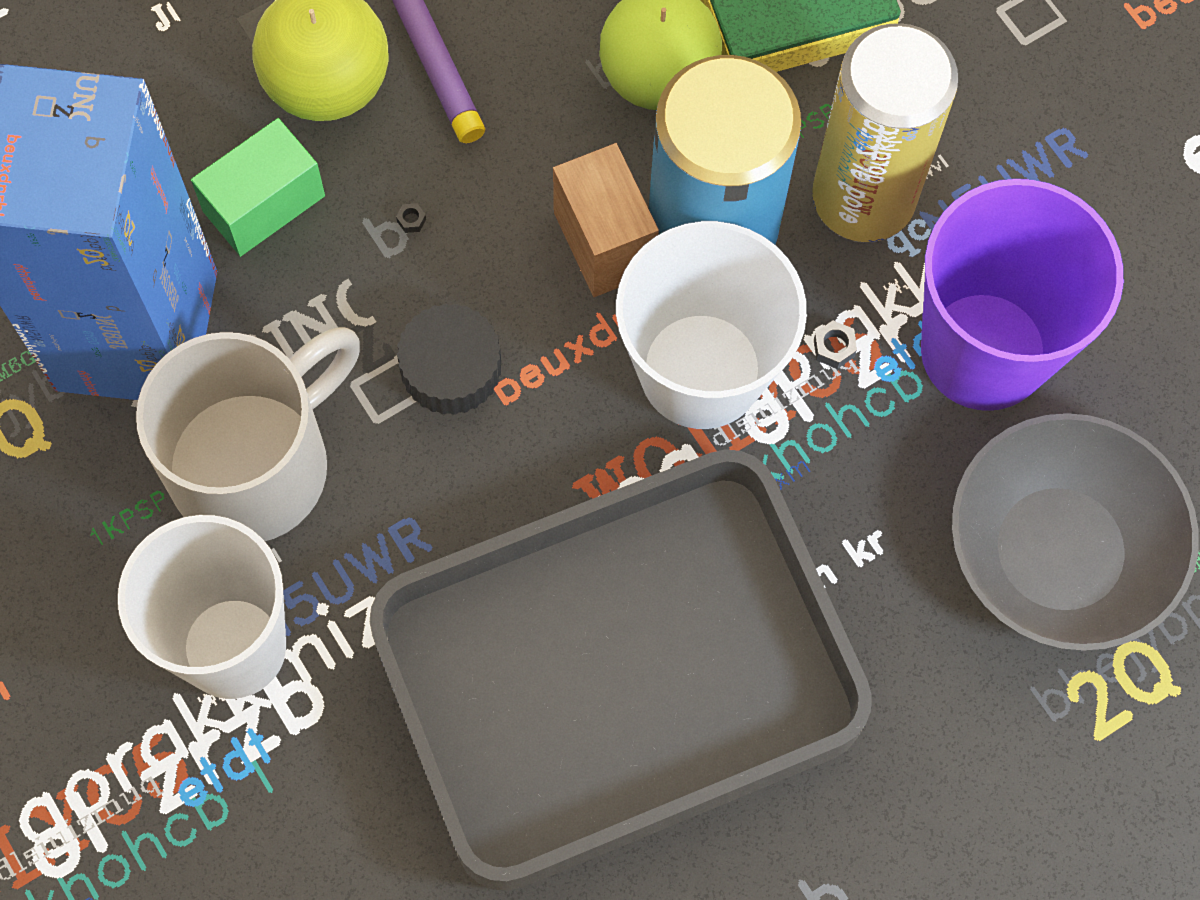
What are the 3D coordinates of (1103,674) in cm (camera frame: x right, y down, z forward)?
(23.8, 10.6, 104.2)

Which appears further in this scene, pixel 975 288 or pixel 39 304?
pixel 975 288

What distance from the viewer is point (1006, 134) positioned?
1.13 m

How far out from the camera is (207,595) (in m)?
1.03

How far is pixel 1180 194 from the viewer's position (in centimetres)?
112.2

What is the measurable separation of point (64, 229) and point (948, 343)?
0.40m

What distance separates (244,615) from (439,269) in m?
0.20

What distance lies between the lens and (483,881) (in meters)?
0.99

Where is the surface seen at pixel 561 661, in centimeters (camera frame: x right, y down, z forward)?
(-1.8, 10.0, 103.7)

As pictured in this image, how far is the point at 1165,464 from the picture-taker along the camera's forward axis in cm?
103.8

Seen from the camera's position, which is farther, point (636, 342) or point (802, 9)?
point (802, 9)

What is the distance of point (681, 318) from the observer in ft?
3.58

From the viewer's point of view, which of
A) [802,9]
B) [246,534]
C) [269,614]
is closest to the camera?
[246,534]

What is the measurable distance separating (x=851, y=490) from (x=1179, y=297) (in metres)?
0.20

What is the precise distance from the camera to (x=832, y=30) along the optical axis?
3.667 feet

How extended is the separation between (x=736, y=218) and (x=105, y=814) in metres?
0.40

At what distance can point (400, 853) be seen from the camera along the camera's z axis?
101.1cm
